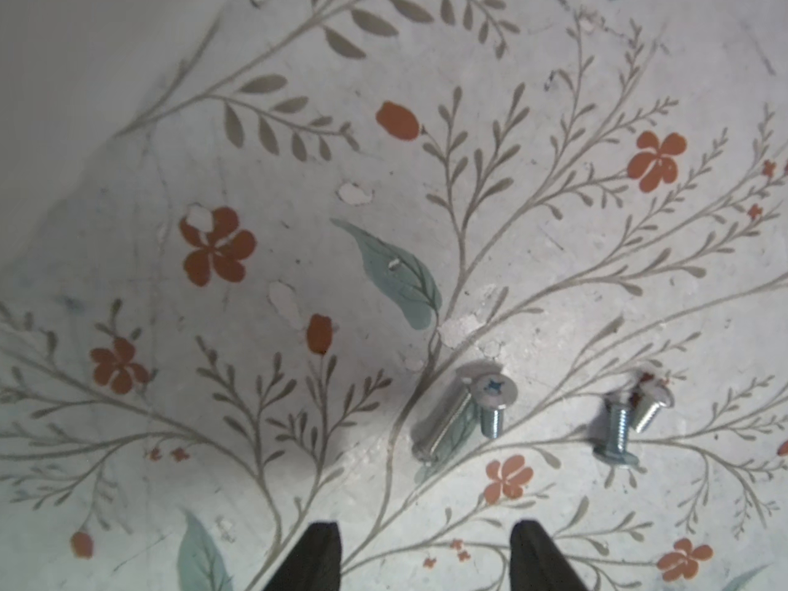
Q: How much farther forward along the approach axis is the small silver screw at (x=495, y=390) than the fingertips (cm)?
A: 2.9 centimetres
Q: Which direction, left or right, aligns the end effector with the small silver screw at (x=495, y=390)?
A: right
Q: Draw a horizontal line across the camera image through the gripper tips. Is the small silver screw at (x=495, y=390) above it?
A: yes
